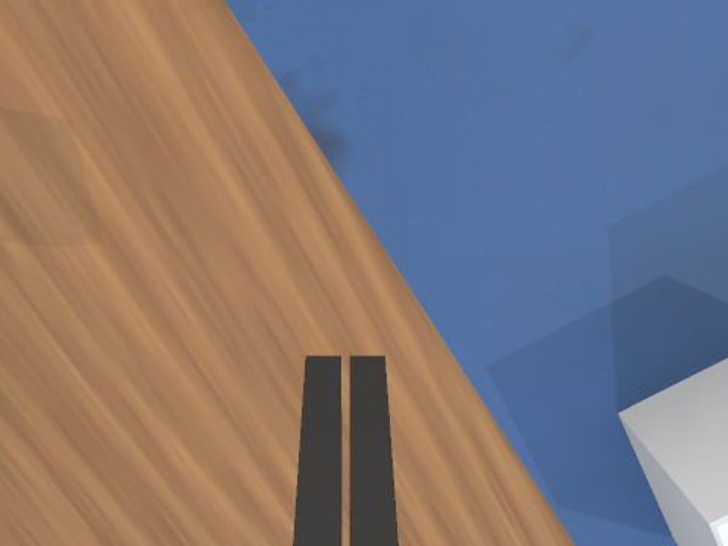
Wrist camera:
Question: Estimate the distance from the camera to the spot at pixel (275, 238). [cm] A rough figure will do. Tell me briefly.
Answer: 15 centimetres or so.

Question: What distance separates the spot at pixel (425, 41) from the camera in cm? A rough figure will do. Tell me briefly.
Answer: Roughly 14 centimetres.

Question: So how far away from us is the spot at pixel (545, 358) in this picture in cm? A rough figure will do. Answer in a sentence.
Answer: The depth is 17 centimetres.

Question: What's the camera's distance to the spot at pixel (369, 203) in cm? A rough figure will do. Answer in a sentence.
Answer: I'd estimate 15 centimetres.

Question: Please determine how far apart the spot at pixel (275, 238) and the spot at pixel (425, 41) are. [cm] A rough figure will do. Tell me briefly.
Answer: About 4 centimetres apart.

Question: What's the distance from my viewpoint to the spot at pixel (390, 100) in cm? A rough figure will do. Answer in a sentence.
Answer: It's 14 centimetres away.

Question: How far from the camera would you say the spot at pixel (18, 258) is in cm? A rough figure will do. Tell me briefly.
Answer: Close to 15 centimetres.

